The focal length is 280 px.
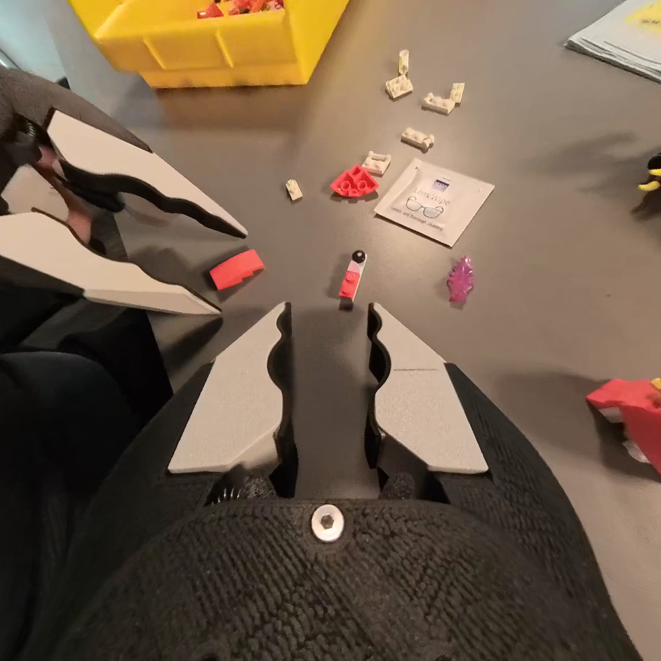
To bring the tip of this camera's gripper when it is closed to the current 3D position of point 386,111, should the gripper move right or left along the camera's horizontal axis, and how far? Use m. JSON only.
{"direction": "right", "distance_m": 0.044}

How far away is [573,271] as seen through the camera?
0.14 meters

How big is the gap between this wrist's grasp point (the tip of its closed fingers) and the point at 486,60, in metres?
0.23

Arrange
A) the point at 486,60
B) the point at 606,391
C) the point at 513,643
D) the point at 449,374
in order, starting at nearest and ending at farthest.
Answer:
the point at 513,643
the point at 449,374
the point at 606,391
the point at 486,60

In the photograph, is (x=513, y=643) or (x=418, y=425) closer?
(x=513, y=643)

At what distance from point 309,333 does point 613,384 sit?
14.4 cm

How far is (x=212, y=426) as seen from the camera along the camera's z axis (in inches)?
2.85

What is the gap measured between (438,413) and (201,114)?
33.4 cm

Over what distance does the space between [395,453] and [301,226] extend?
0.17 m

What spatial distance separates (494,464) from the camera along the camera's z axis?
0.06 meters

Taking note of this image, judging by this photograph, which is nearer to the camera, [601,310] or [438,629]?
[438,629]

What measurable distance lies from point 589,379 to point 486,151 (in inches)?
5.94

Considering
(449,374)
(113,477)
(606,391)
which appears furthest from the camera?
(606,391)

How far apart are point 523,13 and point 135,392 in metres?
0.47

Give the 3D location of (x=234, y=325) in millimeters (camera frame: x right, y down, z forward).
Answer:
(-61, -3, 176)

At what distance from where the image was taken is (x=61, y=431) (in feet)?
0.62

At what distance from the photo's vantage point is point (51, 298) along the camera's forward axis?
0.34 metres

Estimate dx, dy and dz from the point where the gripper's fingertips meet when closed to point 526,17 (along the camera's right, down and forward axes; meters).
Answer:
(0.155, -0.233, 0.065)

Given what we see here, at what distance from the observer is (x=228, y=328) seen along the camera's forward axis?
0.577 feet

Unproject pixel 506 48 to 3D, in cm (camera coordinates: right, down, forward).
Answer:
(13.4, -21.5, 21.1)

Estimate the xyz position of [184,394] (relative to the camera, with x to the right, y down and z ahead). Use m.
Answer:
(-0.043, 0.019, 0.082)

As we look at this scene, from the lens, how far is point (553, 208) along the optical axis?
0.520 ft

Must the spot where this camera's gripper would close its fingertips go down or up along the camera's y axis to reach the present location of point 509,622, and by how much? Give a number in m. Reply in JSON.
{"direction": "down", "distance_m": 0.055}

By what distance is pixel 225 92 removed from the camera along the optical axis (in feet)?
0.88

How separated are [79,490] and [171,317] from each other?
123 mm

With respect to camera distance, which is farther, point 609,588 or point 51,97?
point 51,97

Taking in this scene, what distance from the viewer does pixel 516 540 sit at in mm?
51
